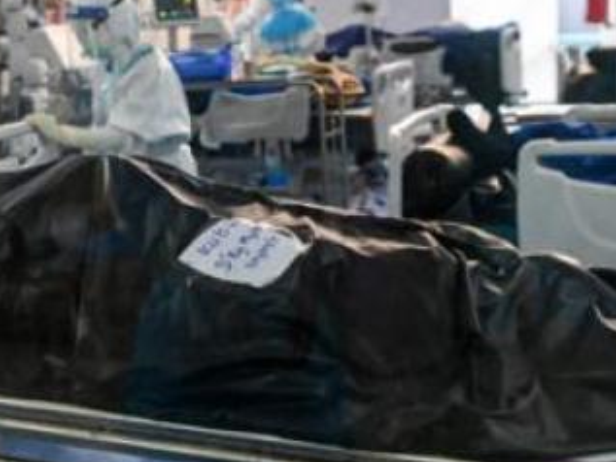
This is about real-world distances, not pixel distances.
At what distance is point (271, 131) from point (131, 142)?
1.28m

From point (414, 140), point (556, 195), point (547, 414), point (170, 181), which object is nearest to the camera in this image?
point (547, 414)

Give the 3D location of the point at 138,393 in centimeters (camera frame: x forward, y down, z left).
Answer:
(171, 19, 20)

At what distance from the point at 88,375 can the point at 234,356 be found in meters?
0.20

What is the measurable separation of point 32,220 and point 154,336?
0.92 ft

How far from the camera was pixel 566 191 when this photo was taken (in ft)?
11.5

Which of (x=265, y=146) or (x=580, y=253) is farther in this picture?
(x=265, y=146)

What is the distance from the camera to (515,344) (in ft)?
5.34

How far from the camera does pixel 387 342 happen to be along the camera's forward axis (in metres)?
1.63

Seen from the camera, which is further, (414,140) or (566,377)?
(414,140)

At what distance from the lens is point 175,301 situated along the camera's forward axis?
5.61ft

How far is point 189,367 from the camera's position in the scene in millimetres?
1683

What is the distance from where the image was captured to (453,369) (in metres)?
1.63

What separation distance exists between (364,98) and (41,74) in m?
1.90

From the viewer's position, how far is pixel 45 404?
1.74 m

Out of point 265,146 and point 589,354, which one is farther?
point 265,146

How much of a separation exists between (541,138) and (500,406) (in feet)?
7.76

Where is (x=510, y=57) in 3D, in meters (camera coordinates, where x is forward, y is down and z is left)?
(8.12, -0.95, -1.11)

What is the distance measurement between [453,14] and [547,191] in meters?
8.19

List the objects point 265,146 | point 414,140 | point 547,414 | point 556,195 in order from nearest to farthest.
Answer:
point 547,414 → point 556,195 → point 414,140 → point 265,146

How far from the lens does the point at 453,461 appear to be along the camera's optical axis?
1.57 meters

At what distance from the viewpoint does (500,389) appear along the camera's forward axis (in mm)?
1592

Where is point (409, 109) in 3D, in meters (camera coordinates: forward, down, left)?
(7.38, -0.61, -0.50)
